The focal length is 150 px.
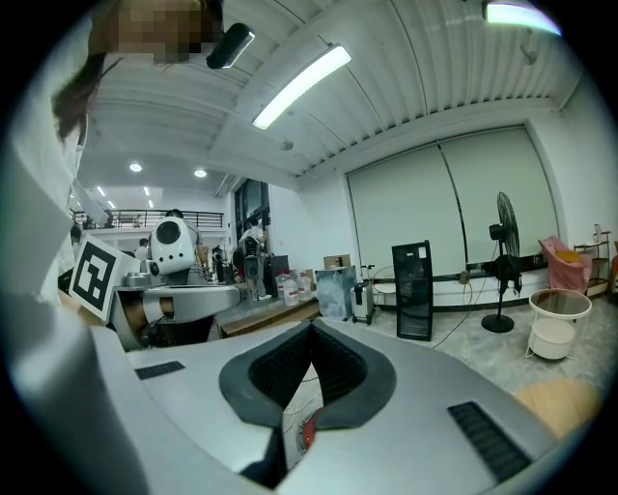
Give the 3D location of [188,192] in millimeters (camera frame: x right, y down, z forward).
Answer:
(-6123, -2813, 5659)

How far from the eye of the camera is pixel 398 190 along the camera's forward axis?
2.198 m

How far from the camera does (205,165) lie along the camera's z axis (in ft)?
6.105

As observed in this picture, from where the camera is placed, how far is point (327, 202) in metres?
2.894

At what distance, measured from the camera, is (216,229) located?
22.340 feet

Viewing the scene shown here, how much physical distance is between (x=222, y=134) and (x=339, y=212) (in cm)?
229.9

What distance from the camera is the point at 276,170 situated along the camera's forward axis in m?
2.848

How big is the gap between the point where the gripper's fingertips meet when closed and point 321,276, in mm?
2322

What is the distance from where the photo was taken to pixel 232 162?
210.2cm

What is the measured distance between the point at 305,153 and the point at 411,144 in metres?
1.932

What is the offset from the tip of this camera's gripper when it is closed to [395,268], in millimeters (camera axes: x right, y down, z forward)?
(900, 148, 1320)

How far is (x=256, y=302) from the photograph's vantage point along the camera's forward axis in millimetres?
2668

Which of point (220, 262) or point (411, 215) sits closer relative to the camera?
point (411, 215)

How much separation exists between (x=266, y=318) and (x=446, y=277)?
290.5 cm

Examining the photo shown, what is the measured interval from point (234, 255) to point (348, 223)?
4954 mm

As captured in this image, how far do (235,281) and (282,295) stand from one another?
379.8cm

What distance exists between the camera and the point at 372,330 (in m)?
1.713

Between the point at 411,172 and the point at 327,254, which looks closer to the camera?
the point at 411,172

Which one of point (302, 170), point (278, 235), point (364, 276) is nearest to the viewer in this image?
point (364, 276)

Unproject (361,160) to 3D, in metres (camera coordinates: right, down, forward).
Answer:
(0.936, -1.694, 2.416)

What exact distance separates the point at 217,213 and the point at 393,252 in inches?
325.66

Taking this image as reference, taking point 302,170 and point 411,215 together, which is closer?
point 411,215

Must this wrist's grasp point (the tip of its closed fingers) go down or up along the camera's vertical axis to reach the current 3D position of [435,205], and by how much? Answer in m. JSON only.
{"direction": "up", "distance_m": 0.749}

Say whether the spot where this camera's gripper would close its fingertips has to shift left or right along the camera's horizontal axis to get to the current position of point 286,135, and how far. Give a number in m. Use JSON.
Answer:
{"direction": "left", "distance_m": 0.407}

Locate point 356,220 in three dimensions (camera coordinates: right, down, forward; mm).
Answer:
(875, -560, 2744)

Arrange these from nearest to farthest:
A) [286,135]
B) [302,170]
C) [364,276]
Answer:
[286,135] → [364,276] → [302,170]

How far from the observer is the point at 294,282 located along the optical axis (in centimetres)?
277.1
